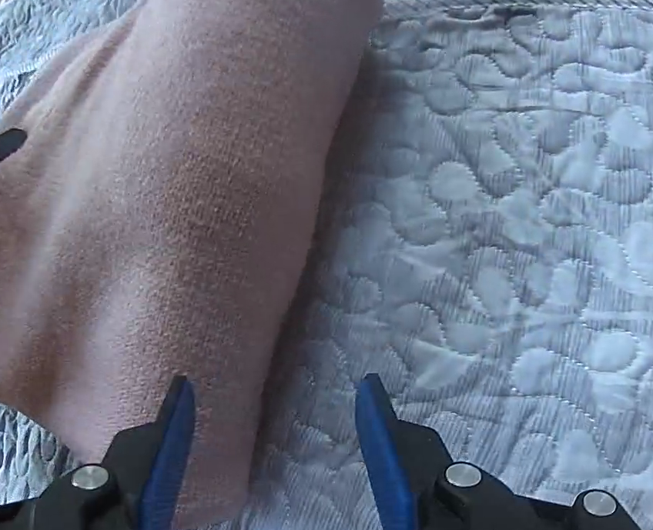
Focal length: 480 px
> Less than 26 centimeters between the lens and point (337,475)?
Yes.
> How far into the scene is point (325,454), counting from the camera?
~17.1 centimeters.
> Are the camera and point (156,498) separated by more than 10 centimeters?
No.
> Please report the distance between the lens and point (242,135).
~16.4 centimeters.
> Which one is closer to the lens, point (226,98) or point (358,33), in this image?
Point (226,98).
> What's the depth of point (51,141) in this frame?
~22.0 centimeters.
